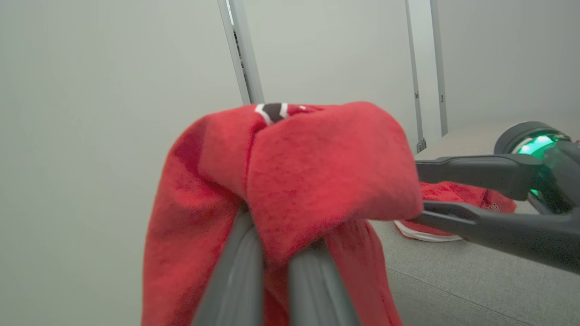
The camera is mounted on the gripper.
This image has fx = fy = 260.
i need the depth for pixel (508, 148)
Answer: 17.3 centimeters.
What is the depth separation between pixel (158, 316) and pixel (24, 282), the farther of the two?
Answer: 36.8 centimeters.
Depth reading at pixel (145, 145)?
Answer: 58.0 centimeters.
